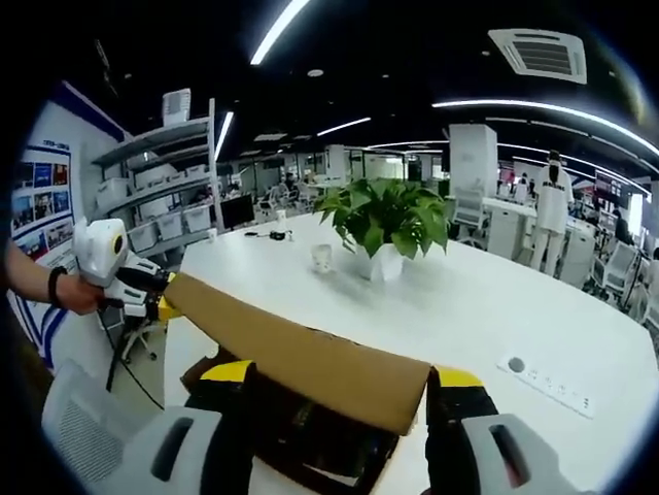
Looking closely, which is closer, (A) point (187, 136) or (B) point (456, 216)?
(A) point (187, 136)

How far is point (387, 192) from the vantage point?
0.521 m

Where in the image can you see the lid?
(299, 351)

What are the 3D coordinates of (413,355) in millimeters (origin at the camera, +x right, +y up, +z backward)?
(139, -169, -374)

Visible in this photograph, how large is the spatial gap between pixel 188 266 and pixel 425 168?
19.967 feet

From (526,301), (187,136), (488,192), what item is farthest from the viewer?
(488,192)

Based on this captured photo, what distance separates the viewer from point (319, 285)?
2.123 feet

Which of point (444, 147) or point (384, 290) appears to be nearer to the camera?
point (384, 290)

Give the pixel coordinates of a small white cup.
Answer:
[321, 258]

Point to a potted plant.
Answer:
(386,222)

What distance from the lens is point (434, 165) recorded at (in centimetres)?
518.4

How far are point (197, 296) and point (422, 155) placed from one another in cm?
644.6

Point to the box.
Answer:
[309,438]

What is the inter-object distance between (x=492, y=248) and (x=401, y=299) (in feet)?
9.257

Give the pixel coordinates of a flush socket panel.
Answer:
(546, 380)

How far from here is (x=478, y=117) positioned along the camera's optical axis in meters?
3.483

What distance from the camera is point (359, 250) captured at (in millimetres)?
637

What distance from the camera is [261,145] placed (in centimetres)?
539.2

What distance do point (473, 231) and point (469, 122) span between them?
342.3 cm

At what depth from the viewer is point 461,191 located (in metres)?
2.731

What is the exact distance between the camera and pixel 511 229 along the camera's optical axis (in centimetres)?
223.2

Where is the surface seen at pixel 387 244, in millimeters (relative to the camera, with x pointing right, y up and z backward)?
(128, 58, -579)
